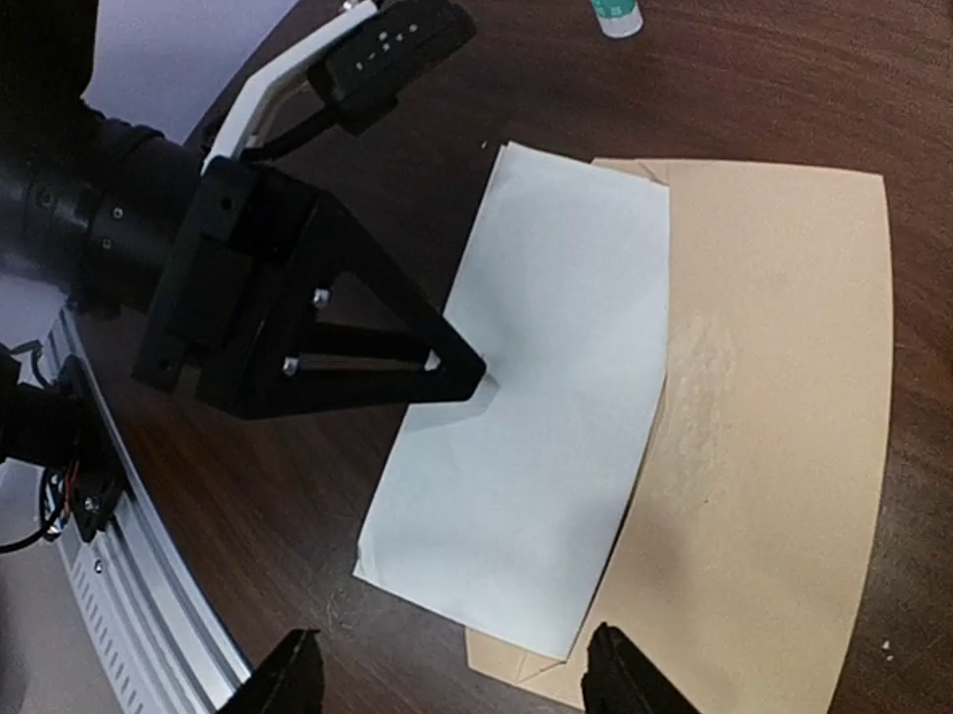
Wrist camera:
To centre the small glue stick at (621,7) by extending the frame, which side should I extend, left or right?
[A] left
[B] right
Answer: B
Suppose someone stood far beyond both objects, looking straight back toward the camera. Which would be nearer to them, the small glue stick at (621,7) or the envelope at (736,572)?
[A] the small glue stick
[B] the envelope
Answer: A
If the small glue stick at (621,7) and the envelope at (736,572) swapped places, would the small glue stick at (621,7) end up farther from the camera than it is now?
[A] no
[B] yes
Answer: A
With y pointing up, when moving the mouse from the small glue stick at (621,7) to the envelope at (736,572), is the vertical offset negative or positive?
[A] positive
[B] negative
Answer: B
